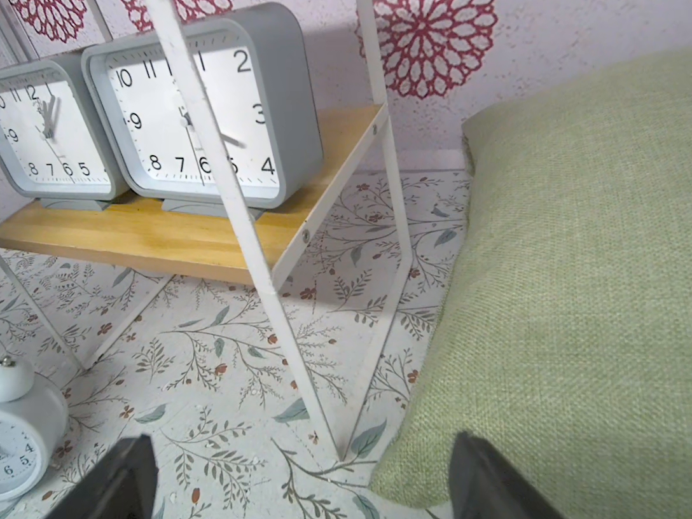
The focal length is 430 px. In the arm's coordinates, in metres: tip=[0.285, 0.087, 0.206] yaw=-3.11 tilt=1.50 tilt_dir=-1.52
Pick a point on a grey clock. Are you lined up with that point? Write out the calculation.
Grey clock: pixel (249, 52)
Spot straight below the gripper: below the picture
Gap right in the picture ≈ -0.013 m
Gap up in the picture ≈ 0.161 m
Picture right, in the arm's axes = (cos(yaw), sin(yaw)) = (cos(-3.11), sin(-3.11)) = (-1.000, -0.032)
Picture up, in the arm's axes = (-sin(yaw), cos(yaw)) = (0.032, -1.000)
Move = gap right × picture right + gap up × picture up = -0.013 × (-1.000, -0.032) + 0.161 × (0.032, -1.000) = (0.018, -0.161) m
Target = tip + move = (0.285, 0.087) + (0.018, -0.161) = (0.303, -0.074) m
Distance to move = √(0.018² + (-0.161)²) = 0.162 m
Lined up (within 0.02 m)? 0.162 ≥ 0.02, so no
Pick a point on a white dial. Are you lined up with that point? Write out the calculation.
White dial: pixel (33, 105)
Spot straight below the gripper: below the picture
Gap right in the picture ≈ -0.203 m
Gap up in the picture ≈ 0.267 m
Picture right, in the arm's axes = (cos(yaw), sin(yaw)) = (cos(-3.11), sin(-3.11)) = (-1.000, -0.032)
Picture up, in the arm's axes = (-sin(yaw), cos(yaw)) = (0.032, -1.000)
Move = gap right × picture right + gap up × picture up = -0.203 × (-1.000, -0.032) + 0.267 × (0.032, -1.000) = (0.212, -0.261) m
Target = tip + move = (0.285, 0.087) + (0.212, -0.261) = (0.497, -0.174) m
Distance to move = √(0.212² + (-0.261)²) = 0.336 m
Lined up (within 0.02 m)? 0.336 ≥ 0.02, so no
